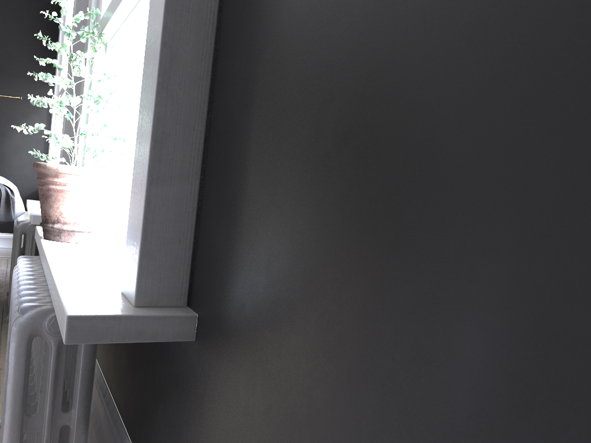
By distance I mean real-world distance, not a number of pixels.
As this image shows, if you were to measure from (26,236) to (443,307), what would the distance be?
13.7 ft

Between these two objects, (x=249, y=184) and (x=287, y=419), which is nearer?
(x=287, y=419)

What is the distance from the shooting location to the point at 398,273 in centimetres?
62

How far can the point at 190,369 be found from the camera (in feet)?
4.18

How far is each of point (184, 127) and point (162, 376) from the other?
28.5 inches

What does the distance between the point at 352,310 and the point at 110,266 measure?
4.37 feet

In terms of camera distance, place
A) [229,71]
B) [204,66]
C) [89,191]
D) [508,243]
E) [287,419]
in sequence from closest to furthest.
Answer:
[508,243] < [287,419] < [229,71] < [204,66] < [89,191]

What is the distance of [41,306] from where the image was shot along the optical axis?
155 centimetres

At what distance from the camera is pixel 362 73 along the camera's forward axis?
0.72m

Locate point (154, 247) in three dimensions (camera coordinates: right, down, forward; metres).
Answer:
(-0.35, 0.04, 1.26)

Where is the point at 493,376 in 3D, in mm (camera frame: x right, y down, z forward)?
(191, 140, 493)

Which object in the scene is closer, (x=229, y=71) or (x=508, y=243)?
(x=508, y=243)

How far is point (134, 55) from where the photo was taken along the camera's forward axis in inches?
110

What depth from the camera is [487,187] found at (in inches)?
20.3

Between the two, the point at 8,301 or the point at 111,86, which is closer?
the point at 111,86

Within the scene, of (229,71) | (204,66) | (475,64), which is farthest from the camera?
(204,66)

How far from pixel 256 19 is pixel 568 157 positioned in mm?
802

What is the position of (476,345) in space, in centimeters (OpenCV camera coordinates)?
(18, 11, 51)

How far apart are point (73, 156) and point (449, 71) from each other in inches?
87.8

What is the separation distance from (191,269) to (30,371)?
1065 millimetres

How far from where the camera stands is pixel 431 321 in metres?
0.57

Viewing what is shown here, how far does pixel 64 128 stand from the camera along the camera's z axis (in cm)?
364

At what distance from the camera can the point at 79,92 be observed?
144 inches
